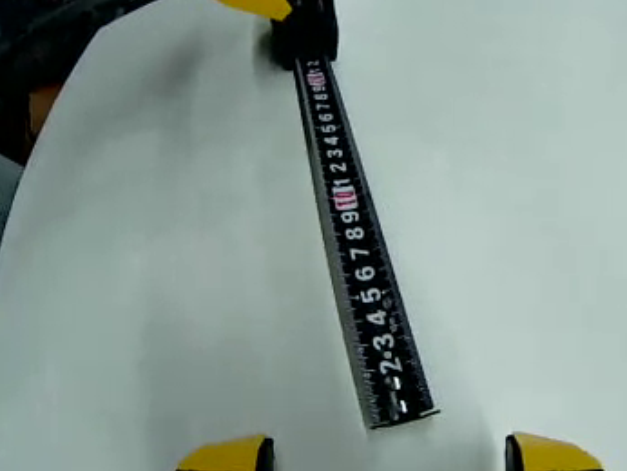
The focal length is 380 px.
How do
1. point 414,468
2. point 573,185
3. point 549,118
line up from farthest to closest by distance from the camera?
point 549,118 → point 573,185 → point 414,468

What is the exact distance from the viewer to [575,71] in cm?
21.8

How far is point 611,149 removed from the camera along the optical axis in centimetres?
17.9

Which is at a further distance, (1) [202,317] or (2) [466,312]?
(1) [202,317]

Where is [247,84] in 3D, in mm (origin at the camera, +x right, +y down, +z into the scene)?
(-51, -108, 261)

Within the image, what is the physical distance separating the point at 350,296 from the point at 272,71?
187 millimetres

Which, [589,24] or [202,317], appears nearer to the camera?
[202,317]

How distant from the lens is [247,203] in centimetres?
20.5

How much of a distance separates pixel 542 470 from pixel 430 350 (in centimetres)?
8.0

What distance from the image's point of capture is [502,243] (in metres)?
0.165

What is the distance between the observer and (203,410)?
156mm

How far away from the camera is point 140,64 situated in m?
0.322

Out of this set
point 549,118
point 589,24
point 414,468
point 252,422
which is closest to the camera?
point 414,468

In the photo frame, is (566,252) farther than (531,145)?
No

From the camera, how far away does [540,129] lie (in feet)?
0.638

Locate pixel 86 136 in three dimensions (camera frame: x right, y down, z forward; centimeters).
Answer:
(-19.9, -8.5, 28.1)

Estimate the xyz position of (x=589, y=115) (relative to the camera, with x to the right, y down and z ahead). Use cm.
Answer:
(17.5, -8.4, 19.5)

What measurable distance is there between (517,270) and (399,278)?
2.17 inches

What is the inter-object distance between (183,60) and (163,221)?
0.172 m

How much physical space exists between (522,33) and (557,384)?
0.883ft

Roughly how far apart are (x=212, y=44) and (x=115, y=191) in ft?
0.520

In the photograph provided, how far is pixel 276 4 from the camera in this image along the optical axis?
0.624 feet

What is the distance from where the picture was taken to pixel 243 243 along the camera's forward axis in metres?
0.193
